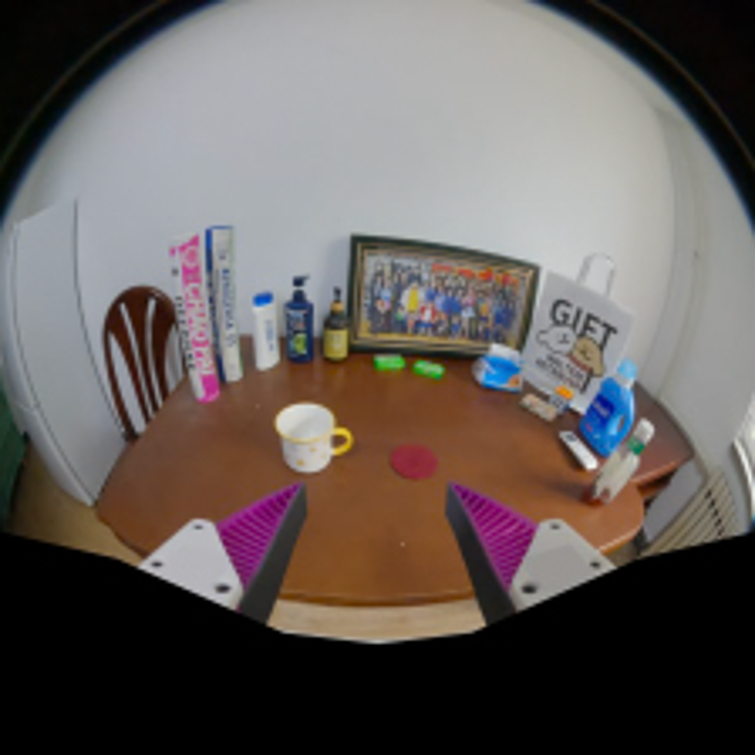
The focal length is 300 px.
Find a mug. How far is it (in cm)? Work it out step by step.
Location: (305, 429)
Opposite edges: (284, 460), (330, 414)
Size in the image = √((330 − 284)² + (460 − 414)²) = 65 px
Physical size ≈ 11.2 cm
Depth = focal length × physical size ÷ size in the image = 300 × 11.2 ÷ 65 = 51.7 cm
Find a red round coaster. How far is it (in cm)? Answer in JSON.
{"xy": [416, 463], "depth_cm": 53.3}
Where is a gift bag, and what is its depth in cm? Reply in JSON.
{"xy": [578, 335], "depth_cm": 67.0}
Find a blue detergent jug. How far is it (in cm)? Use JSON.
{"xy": [608, 419], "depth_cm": 55.3}
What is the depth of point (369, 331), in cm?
86.6
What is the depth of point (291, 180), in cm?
67.8
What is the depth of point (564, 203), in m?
0.736
